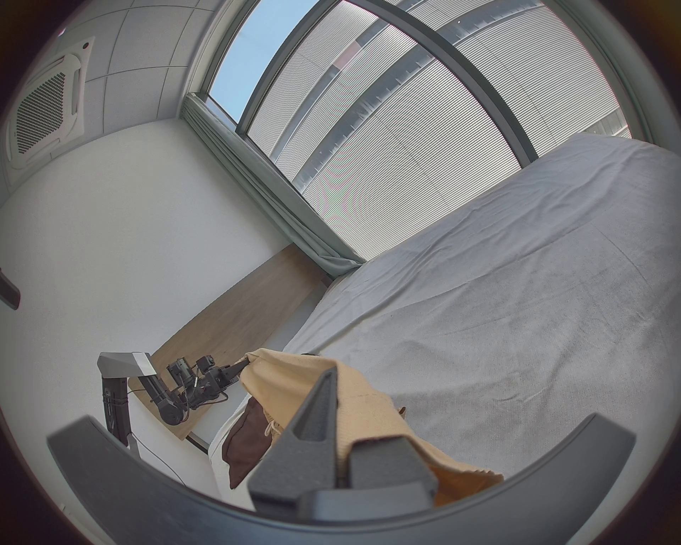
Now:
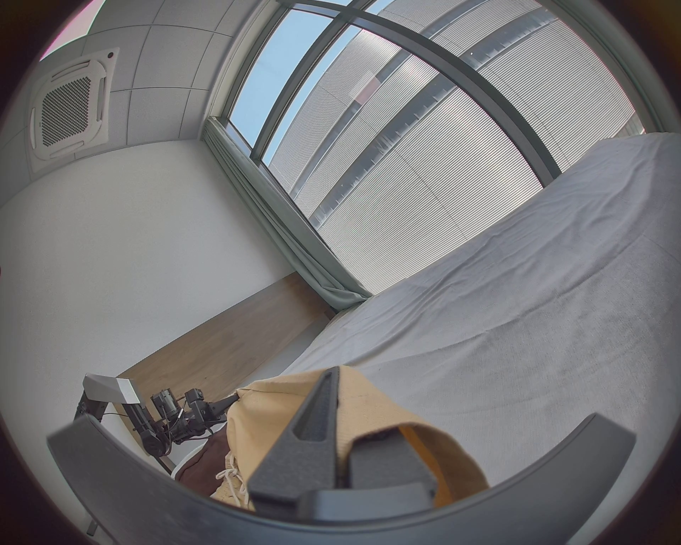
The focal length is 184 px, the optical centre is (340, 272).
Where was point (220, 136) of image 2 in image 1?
[201, 112]
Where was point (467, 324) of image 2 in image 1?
[454, 278]
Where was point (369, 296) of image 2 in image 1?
[364, 262]
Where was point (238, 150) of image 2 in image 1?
[223, 125]
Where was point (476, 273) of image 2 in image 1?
[459, 240]
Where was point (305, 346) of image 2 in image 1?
[309, 312]
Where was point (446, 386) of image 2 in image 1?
[444, 318]
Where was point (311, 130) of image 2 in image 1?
[301, 104]
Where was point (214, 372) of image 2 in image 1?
[231, 345]
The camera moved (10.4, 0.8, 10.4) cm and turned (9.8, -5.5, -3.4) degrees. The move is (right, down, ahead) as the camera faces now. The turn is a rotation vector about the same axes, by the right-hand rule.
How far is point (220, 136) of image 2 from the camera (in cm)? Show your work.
In image 1: (201, 112)
Lens distortion: too large to triangulate
Depth by eye ≈ 134.9 cm
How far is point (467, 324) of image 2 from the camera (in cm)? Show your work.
In image 1: (454, 278)
Lens distortion: too large to triangulate
Depth by eye ≈ 32.0 cm
